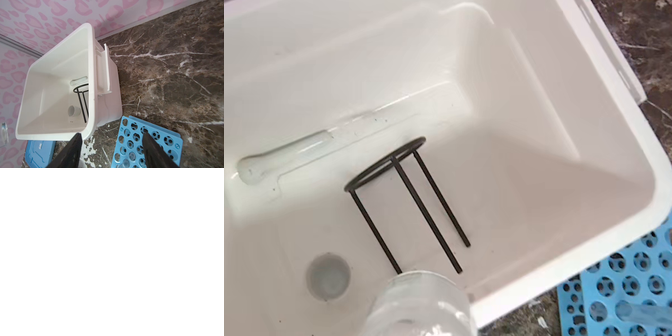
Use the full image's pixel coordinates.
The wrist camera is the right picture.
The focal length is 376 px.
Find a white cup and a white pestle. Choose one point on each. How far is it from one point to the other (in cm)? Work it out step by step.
White cup: at (329, 274), depth ≈ 33.1 cm
White pestle: at (285, 158), depth ≈ 39.1 cm
Offset across the image ≈ 11.8 cm
Depth offset = 39.1 − 33.1 = 6.0 cm
Distance = √(offset across the image² + depth offset²) = √(11.8² + 6.0²) = 13.2 cm
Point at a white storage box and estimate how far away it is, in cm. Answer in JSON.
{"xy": [602, 100], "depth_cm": 25.2}
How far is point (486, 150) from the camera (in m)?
0.41
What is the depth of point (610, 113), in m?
0.25
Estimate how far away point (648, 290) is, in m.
0.33
